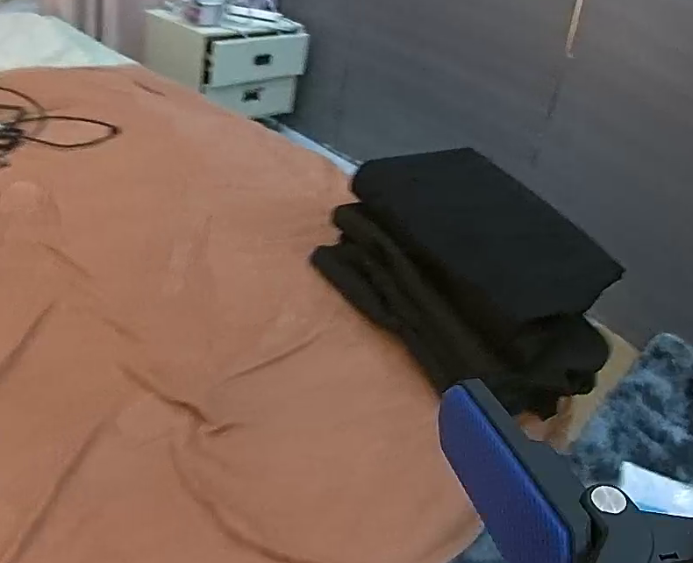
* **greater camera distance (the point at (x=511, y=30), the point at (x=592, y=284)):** the point at (x=511, y=30)
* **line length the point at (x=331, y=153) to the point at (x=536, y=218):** 1.28 meters
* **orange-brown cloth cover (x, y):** (x=49, y=317)
